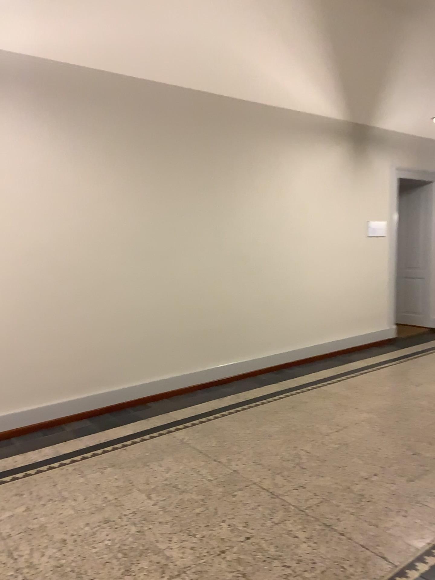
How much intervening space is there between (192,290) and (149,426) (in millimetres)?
1482

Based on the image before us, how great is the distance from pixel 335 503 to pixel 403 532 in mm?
398

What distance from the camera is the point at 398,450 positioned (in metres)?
3.47

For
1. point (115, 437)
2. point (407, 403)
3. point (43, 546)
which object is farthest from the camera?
point (407, 403)

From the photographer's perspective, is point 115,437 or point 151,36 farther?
point 151,36

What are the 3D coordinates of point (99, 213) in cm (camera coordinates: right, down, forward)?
(-104, -63, 428)

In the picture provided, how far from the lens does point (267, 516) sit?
8.77 ft

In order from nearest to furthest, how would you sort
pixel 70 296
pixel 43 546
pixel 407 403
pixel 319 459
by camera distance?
pixel 43 546 → pixel 319 459 → pixel 70 296 → pixel 407 403

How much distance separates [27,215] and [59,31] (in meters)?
1.53

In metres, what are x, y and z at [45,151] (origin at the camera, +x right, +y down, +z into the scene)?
(-1.40, -1.08, 3.94)

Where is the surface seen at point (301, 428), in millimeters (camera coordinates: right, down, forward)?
(687, 1172, 3914)

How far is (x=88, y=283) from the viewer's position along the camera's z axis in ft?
14.0

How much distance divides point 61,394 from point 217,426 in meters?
1.37

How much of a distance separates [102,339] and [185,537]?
7.24 ft

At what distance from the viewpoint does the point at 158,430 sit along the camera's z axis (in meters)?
3.89

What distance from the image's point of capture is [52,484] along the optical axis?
305 centimetres

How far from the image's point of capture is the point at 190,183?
4855 millimetres

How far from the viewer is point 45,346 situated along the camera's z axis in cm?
404

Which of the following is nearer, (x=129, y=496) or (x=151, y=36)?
(x=129, y=496)

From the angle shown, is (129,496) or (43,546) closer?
(43,546)

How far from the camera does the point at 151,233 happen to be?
15.2 feet

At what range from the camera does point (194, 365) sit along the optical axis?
4.98m

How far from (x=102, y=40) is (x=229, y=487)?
371 centimetres
